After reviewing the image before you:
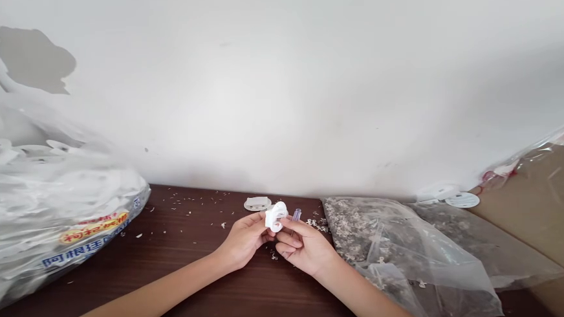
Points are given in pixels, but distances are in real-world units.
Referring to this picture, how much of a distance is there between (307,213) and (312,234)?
184mm

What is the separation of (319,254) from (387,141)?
35.0 cm

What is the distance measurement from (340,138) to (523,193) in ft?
1.540

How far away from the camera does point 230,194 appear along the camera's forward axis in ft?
1.822

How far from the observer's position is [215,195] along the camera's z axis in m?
0.547

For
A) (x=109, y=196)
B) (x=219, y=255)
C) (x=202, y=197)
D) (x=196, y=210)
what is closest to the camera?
(x=219, y=255)

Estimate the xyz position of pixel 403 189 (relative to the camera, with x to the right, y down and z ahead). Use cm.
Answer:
(34.5, 11.7, 56.8)

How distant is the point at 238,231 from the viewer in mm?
342

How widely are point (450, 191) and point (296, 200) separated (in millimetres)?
425

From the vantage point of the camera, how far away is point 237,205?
511 mm

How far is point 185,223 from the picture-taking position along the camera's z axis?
0.435m

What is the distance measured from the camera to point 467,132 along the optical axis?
18.60 inches

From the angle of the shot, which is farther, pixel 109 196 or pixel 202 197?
pixel 202 197

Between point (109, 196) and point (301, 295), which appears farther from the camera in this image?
point (109, 196)

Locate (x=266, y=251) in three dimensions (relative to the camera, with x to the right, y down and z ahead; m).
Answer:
(-0.031, 0.243, 0.371)

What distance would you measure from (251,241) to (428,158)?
48.0cm

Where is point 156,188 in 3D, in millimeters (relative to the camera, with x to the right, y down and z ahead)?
(-350, 111, 562)

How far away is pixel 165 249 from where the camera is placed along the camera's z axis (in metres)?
0.368

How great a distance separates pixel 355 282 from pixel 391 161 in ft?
1.205

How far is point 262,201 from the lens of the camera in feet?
1.688

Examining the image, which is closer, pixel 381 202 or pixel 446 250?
pixel 446 250

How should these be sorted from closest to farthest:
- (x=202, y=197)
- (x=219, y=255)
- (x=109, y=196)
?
(x=219, y=255) < (x=109, y=196) < (x=202, y=197)

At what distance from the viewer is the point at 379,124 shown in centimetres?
45.3
